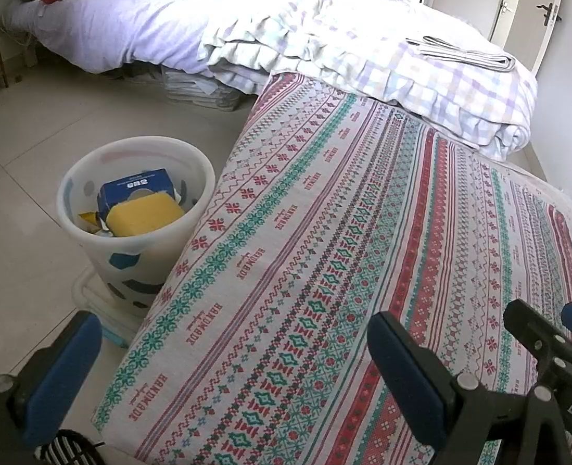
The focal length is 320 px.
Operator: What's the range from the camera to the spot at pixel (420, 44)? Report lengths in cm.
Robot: 46.9
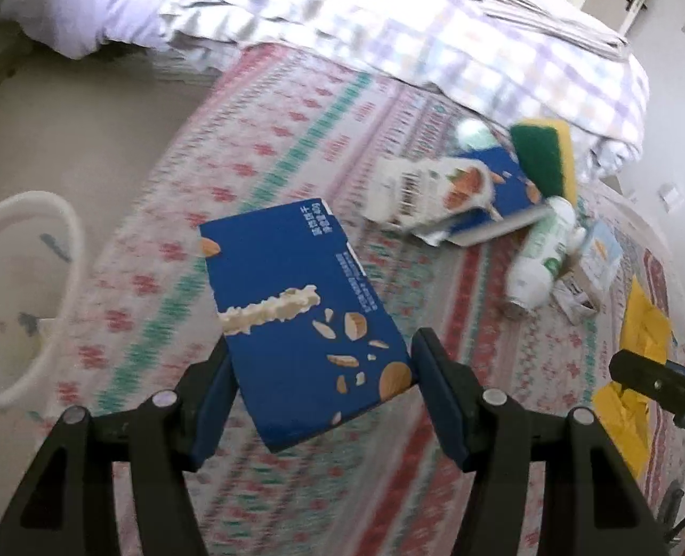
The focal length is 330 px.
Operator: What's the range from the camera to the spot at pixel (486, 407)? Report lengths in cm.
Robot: 7.4
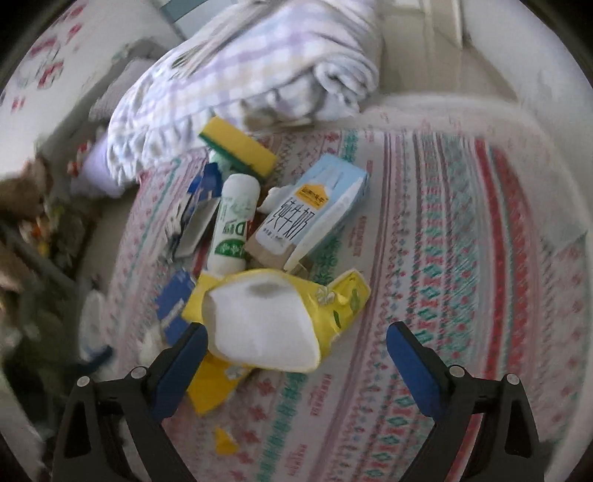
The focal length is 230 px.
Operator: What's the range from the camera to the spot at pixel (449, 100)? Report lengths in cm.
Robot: 21.1
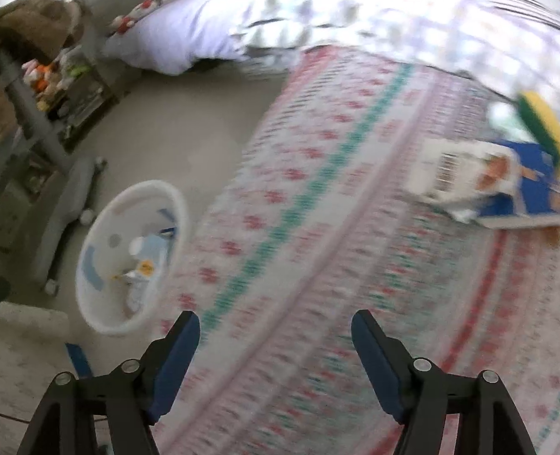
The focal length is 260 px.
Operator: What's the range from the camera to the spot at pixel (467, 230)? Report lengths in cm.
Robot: 16.6
